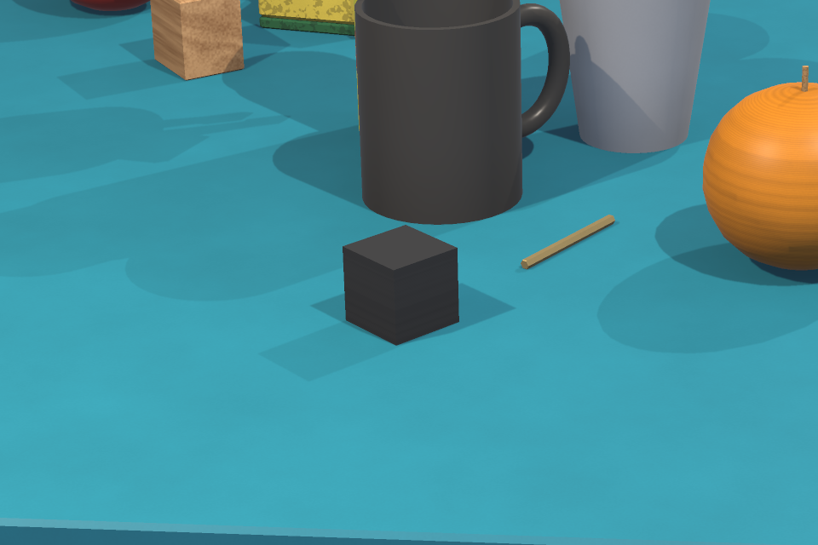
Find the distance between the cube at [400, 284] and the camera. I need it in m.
0.918
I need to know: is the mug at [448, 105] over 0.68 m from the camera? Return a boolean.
true
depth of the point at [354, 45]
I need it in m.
1.261
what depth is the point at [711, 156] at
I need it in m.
0.965
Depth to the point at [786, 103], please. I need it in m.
0.952
